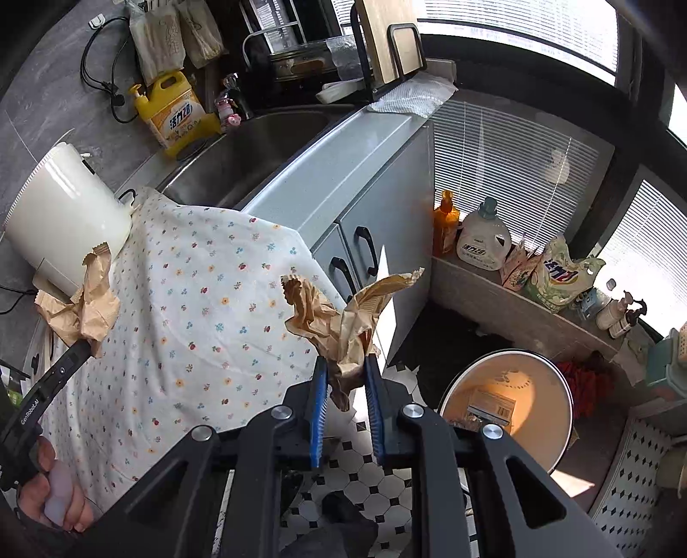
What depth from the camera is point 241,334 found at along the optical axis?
0.232 m

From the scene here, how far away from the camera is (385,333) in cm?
74.3

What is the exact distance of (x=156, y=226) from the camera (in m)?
0.313

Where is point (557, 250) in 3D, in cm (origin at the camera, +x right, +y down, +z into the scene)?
(57.5, -11.9, 52.9)

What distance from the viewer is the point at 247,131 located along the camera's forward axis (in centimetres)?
50.3

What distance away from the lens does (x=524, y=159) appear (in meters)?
0.479

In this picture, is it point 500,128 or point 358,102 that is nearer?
point 358,102

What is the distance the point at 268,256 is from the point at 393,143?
239mm

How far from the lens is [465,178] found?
0.649m

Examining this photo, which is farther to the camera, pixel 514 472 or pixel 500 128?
pixel 500 128

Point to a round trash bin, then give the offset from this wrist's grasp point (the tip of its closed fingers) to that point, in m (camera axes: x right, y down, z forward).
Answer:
[507, 404], offset (0.361, 0.206, 0.335)

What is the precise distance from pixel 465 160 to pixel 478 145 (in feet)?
0.225

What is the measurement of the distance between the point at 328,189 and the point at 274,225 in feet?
0.245

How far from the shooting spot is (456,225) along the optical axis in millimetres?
731

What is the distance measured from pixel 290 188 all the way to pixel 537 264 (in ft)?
2.351

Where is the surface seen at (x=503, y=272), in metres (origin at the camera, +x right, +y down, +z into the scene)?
(0.508, -0.070, 0.729)

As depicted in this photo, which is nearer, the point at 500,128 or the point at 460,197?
the point at 500,128

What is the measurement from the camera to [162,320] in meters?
0.226
